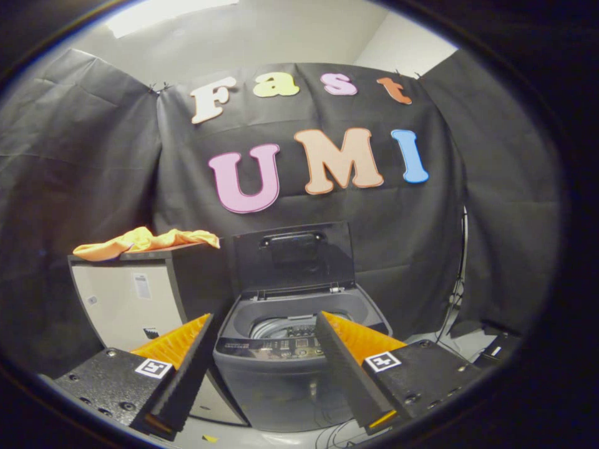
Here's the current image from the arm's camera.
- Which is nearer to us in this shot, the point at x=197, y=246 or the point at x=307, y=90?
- Closer: the point at x=197, y=246
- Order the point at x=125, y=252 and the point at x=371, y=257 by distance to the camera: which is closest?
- Pretty sure it's the point at x=125, y=252.
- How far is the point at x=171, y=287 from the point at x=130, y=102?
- I get 41.6 in.
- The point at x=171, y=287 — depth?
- About 11.2 in from the camera.
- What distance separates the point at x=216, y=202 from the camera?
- About 32.2 in from the camera.
